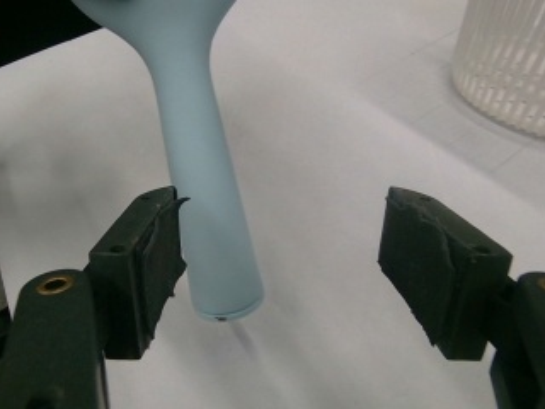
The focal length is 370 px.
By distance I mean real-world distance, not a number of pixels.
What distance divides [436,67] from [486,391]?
240 mm

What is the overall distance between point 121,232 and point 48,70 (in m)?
0.363

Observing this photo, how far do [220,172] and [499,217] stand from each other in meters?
0.162

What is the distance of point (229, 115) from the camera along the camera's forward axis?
0.931 ft

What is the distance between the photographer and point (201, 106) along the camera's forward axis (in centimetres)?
12.8

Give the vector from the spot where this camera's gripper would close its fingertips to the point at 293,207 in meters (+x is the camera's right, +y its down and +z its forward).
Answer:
(0.010, -0.005, 0.110)

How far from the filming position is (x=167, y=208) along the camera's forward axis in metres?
0.088

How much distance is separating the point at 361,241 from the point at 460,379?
0.077m

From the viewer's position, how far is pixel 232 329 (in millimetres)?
179

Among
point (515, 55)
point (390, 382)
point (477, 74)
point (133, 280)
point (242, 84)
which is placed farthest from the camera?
point (242, 84)

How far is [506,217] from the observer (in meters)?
0.208

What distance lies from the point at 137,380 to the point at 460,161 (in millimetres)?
220

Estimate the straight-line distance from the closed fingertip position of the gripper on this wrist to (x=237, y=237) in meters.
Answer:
0.028

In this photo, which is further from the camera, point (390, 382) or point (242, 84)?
point (242, 84)

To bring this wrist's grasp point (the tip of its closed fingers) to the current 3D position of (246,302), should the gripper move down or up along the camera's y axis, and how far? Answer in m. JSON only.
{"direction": "down", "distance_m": 0.031}

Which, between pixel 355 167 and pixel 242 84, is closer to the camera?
pixel 355 167

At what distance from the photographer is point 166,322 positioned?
183 mm

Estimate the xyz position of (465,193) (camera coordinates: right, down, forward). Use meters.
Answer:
(0.111, -0.006, 0.220)

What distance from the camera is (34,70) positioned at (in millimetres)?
353

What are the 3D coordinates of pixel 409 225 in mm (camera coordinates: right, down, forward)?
(33, 5, 93)

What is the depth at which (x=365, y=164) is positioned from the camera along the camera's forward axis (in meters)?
0.240

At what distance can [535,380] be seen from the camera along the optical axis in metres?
0.064

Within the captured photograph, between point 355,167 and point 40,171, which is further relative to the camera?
point 40,171

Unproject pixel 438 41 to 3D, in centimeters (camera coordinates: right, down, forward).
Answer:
(14.2, -14.0, 32.6)

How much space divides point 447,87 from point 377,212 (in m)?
0.134

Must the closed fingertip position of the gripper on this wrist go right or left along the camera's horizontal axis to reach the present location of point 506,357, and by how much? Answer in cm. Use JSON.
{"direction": "right", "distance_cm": 4.1}

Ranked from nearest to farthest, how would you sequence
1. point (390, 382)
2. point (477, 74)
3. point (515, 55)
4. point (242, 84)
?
point (390, 382) < point (515, 55) < point (477, 74) < point (242, 84)
